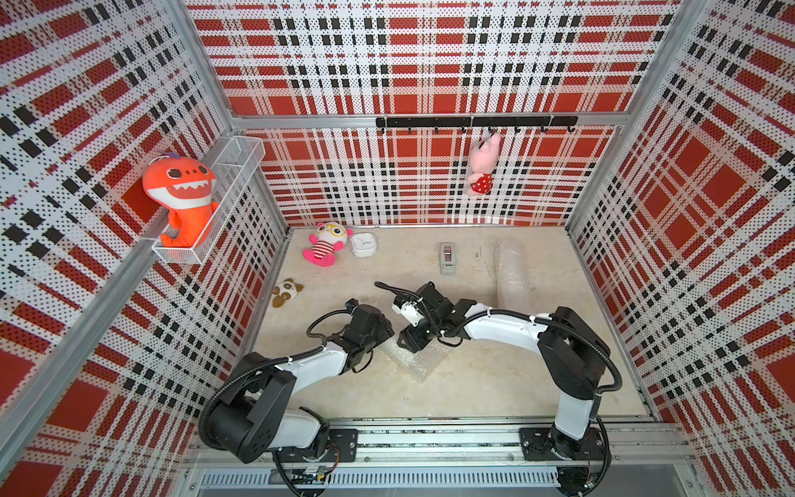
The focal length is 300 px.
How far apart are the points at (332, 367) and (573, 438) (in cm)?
51.7
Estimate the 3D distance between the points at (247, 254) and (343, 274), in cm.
32.4
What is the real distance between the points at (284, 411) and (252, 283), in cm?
71.9
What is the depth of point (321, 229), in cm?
112.7
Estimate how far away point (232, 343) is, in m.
0.937
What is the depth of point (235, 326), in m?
0.957
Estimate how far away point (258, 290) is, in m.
1.109
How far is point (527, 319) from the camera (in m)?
0.546
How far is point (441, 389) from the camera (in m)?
0.844
